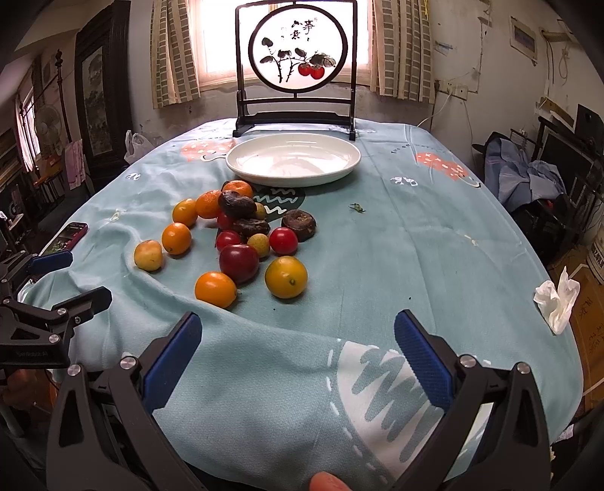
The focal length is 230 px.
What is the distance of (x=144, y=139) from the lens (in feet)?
3.371

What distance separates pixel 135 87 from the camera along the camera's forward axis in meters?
1.051

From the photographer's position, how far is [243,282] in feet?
0.739

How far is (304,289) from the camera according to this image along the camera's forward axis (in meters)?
0.217

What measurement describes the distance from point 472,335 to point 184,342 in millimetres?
227

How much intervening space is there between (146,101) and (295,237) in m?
1.740

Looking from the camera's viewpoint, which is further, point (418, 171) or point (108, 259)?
point (418, 171)

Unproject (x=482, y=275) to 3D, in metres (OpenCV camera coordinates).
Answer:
(0.216, 0.033, 0.209)

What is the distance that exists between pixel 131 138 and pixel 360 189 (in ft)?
4.437

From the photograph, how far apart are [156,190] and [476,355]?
0.540 metres

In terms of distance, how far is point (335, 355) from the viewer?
14.7cm

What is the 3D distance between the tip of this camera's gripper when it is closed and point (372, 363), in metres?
0.067

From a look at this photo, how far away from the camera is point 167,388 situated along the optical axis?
0.065m

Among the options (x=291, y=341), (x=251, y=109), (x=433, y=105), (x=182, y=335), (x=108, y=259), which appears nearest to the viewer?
(x=182, y=335)

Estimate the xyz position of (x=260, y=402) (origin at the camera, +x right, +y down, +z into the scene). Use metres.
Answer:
(-0.026, 0.104, 0.128)

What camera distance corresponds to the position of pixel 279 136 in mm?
503

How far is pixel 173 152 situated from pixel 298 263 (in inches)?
21.07

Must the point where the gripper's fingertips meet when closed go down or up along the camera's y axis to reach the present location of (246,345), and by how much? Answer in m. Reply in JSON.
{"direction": "down", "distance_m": 0.032}

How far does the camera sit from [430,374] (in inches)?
2.70

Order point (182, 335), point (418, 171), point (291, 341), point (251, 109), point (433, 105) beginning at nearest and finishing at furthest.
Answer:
point (182, 335)
point (291, 341)
point (418, 171)
point (433, 105)
point (251, 109)

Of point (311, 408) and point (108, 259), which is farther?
point (108, 259)

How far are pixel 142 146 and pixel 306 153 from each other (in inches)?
44.29

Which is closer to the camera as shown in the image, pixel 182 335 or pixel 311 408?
pixel 182 335

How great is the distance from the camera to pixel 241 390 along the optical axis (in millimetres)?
133

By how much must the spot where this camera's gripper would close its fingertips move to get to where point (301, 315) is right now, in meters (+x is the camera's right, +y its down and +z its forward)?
(0.000, 0.023, 0.066)

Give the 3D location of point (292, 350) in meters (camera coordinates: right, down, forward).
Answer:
(-0.005, 0.072, 0.150)

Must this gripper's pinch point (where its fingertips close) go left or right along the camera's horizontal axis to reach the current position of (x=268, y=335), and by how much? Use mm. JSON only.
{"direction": "left", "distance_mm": 23}
